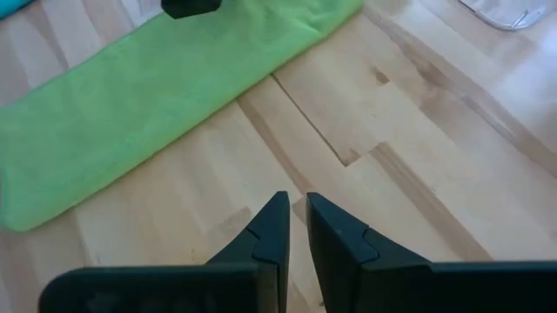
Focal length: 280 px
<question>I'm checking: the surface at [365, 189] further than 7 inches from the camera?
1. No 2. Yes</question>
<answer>2.</answer>
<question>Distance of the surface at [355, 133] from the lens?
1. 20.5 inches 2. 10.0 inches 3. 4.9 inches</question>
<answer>2.</answer>
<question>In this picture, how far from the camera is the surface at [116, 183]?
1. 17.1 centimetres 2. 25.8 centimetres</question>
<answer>2.</answer>
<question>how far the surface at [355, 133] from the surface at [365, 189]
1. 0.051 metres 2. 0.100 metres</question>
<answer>1.</answer>
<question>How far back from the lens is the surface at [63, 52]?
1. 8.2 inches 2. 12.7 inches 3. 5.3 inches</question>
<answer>2.</answer>
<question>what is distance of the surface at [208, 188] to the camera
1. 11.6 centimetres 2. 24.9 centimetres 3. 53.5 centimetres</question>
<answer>2.</answer>
